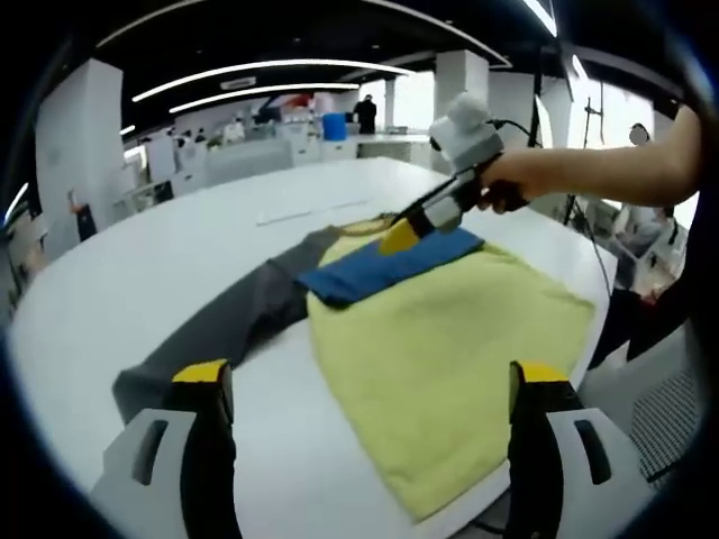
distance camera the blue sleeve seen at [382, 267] 33.6 centimeters
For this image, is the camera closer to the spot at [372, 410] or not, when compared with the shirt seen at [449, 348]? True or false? True
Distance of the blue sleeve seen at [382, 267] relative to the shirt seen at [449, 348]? 15.0 centimeters
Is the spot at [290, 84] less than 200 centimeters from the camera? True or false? False
